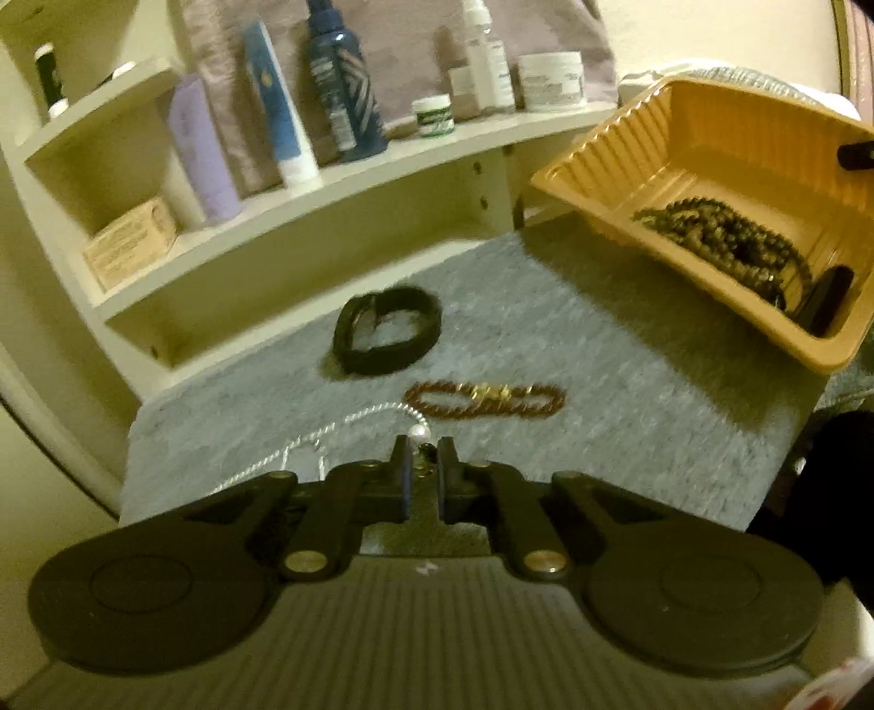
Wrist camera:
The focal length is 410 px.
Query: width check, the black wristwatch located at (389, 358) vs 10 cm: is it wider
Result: Nope
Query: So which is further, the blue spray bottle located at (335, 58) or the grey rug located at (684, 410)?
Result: The blue spray bottle
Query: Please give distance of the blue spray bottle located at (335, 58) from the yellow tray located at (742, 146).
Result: Roughly 34.9 cm
